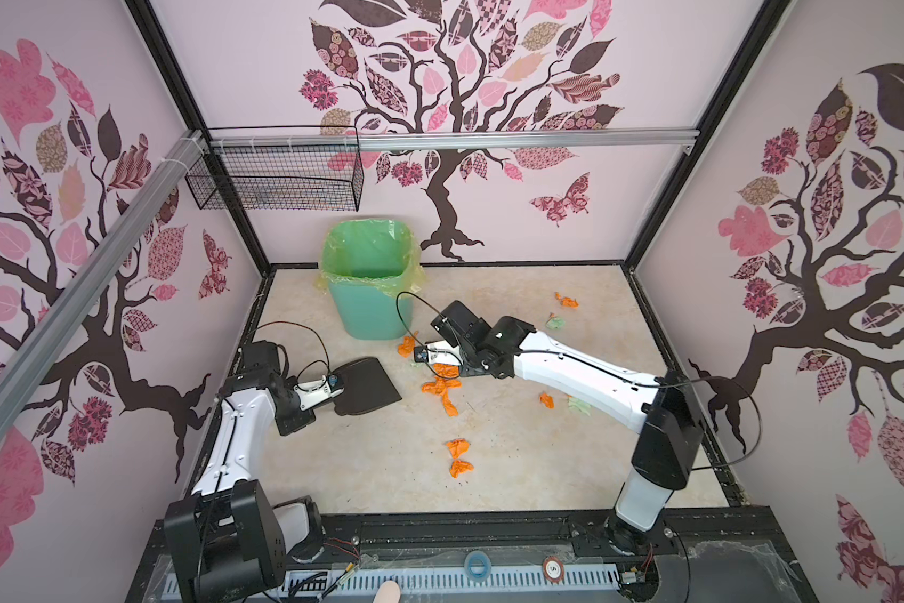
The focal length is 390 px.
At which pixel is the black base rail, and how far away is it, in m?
(357, 546), 0.745 m
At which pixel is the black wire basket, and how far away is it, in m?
(329, 178), 0.819 m
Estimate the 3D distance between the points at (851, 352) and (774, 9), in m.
0.65
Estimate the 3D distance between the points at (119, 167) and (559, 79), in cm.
89.4
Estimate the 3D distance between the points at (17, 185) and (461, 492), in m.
0.89
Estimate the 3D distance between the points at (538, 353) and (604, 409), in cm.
10.8
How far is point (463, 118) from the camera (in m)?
0.92
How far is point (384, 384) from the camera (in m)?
0.93
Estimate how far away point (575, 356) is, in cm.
52.7
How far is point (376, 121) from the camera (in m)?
0.92
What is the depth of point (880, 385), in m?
0.59
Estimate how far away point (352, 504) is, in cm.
80.5
